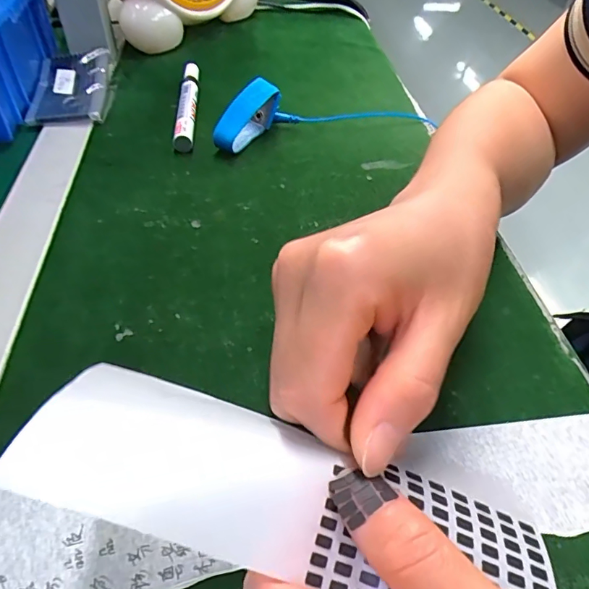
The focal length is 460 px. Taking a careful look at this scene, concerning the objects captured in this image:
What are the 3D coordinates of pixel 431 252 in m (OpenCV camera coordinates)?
(0.046, -0.014, 0.152)

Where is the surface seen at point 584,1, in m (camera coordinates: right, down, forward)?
(0.172, -0.174, 0.271)

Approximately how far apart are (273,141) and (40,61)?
0.247 meters

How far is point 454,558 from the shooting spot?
112 mm

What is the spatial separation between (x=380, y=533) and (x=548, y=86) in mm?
305

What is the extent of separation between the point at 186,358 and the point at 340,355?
12.2cm

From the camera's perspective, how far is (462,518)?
0.471ft

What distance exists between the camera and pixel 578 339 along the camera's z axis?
1.051 ft

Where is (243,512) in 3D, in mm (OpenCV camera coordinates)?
(-14, 61, 128)

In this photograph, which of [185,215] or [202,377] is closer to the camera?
[202,377]

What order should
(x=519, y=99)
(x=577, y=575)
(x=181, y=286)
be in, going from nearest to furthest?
(x=577, y=575) < (x=181, y=286) < (x=519, y=99)

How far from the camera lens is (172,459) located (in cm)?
13.6

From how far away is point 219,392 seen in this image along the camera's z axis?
0.738 ft

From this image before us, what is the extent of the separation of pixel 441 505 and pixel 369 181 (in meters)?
0.257

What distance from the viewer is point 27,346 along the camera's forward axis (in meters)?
0.235

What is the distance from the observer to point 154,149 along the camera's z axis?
0.370m

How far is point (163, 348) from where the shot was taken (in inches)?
9.43

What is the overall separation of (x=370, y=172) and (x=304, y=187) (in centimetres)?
5.8

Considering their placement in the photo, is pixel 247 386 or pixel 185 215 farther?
pixel 185 215

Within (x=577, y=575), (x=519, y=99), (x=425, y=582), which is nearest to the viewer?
(x=425, y=582)

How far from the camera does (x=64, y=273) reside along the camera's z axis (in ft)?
0.884

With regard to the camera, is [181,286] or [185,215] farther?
[185,215]

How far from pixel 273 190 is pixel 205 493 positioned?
248 millimetres
